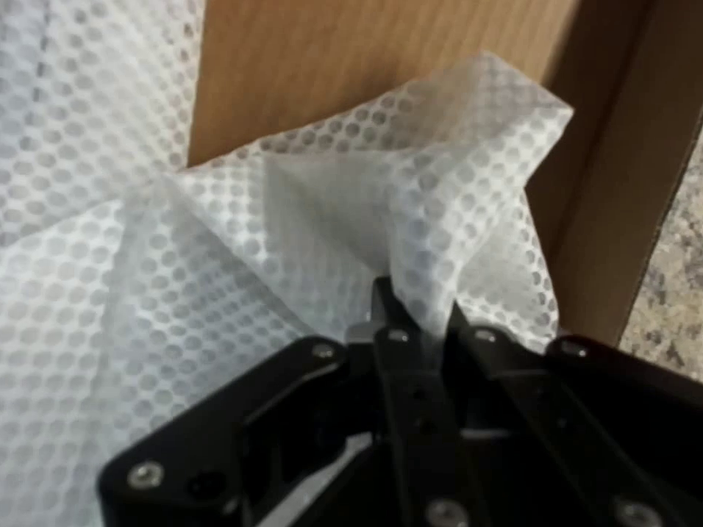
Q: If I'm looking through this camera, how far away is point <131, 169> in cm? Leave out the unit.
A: 16.2
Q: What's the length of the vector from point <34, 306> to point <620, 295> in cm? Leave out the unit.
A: 18.9
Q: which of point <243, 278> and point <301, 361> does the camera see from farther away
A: point <243, 278>
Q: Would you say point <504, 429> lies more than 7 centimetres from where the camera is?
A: yes
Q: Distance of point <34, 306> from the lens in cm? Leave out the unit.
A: 14.6
